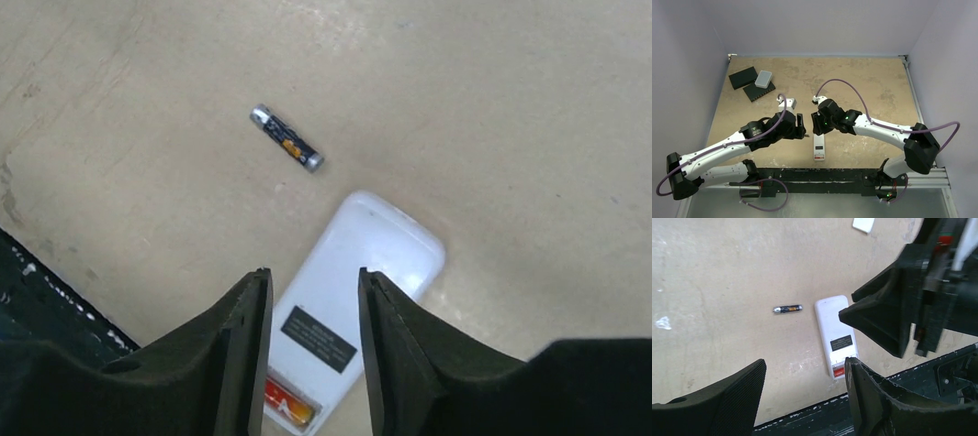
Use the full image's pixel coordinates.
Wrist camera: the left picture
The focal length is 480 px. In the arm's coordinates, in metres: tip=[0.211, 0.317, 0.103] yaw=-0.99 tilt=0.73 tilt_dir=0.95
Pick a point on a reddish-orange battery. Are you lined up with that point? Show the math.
Reddish-orange battery: at (292, 402)
Spot straight below the gripper: (366, 224)
Error right in the picture ≈ -0.039 m
Error up in the picture ≈ -0.098 m
Picture right, in the arm's axes = (cos(yaw), sin(yaw)) = (cos(-0.99), sin(-0.99)) = (0.549, -0.836)
Picture up, in the arm's axes = (-sin(yaw), cos(yaw)) = (0.836, 0.549)
Move = error right × picture right + error up × picture up = -0.039 × (0.549, -0.836) + (-0.098) × (0.836, 0.549) = (-0.103, -0.021) m
New position = tip + move = (0.211, 0.317) + (-0.103, -0.021) = (0.108, 0.296) m
Length of the move = √((-0.103)² + (-0.021)²) = 0.105 m
Lined up (within 0.02 m)? 0.105 ≥ 0.02, so no
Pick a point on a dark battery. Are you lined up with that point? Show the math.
Dark battery: at (287, 140)
Spot straight below the gripper: (366, 224)
Error right in the picture ≈ -0.042 m
Error up in the picture ≈ 0.037 m
Picture right, in the arm's axes = (cos(yaw), sin(yaw)) = (cos(-0.99), sin(-0.99)) = (0.549, -0.836)
Picture up, in the arm's axes = (-sin(yaw), cos(yaw)) = (0.836, 0.549)
Move = error right × picture right + error up × picture up = -0.042 × (0.549, -0.836) + 0.037 × (0.836, 0.549) = (0.008, 0.055) m
New position = tip + move = (0.211, 0.317) + (0.008, 0.055) = (0.219, 0.372) m
Length of the move = √(0.008² + 0.055²) = 0.056 m
Lined up (within 0.02 m)? 0.056 ≥ 0.02, so no
